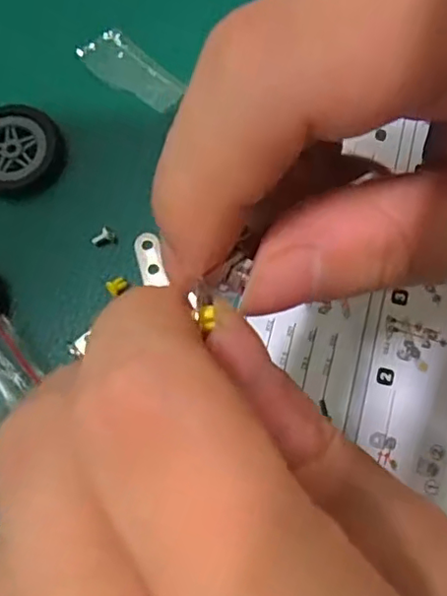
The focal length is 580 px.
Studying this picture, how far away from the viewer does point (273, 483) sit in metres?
0.076

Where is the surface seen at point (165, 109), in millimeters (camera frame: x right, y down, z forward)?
(-23, -76, 238)

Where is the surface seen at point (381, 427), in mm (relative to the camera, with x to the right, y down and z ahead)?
(56, 45, 199)

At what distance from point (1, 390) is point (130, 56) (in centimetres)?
14.3

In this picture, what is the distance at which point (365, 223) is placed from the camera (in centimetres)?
10.8

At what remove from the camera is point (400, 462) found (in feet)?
0.643

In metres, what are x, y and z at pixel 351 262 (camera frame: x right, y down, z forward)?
(0.025, -0.007, 0.109)

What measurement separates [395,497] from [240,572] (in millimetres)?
47

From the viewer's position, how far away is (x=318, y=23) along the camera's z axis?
8.0 cm

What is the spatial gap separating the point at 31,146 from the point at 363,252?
0.560ft

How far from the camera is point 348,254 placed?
10.9 centimetres

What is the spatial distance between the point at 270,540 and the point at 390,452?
0.137 metres

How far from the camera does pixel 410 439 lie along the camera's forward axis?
19.8 cm

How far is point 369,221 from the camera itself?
10.8cm

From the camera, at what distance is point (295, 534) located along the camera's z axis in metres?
0.073

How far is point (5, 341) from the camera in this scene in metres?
0.207

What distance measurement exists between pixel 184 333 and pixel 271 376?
0.023 metres

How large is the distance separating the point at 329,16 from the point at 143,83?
17.6cm
